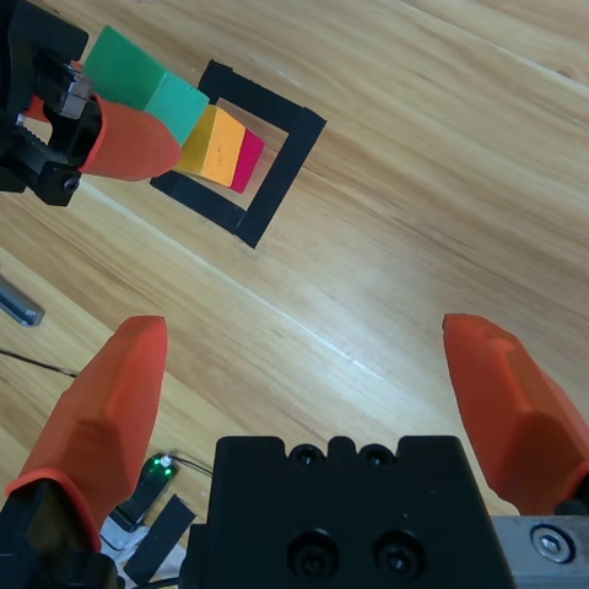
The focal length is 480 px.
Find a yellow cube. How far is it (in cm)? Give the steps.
Position in the image: (211, 147)
Endpoints: (203, 176), (224, 112)
Size in the image = sqrt((224 - 203)**2 + (176 - 112)**2) = 67 px
Real size ~ 3.8 cm
Depth = focal length * real size / size in the image = 480 * 3.8 / 67 = 27.2 cm
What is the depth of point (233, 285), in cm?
35.7
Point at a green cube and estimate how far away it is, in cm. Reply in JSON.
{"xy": [128, 76], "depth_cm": 21.1}
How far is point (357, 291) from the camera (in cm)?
33.0
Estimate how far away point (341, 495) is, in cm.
7.3
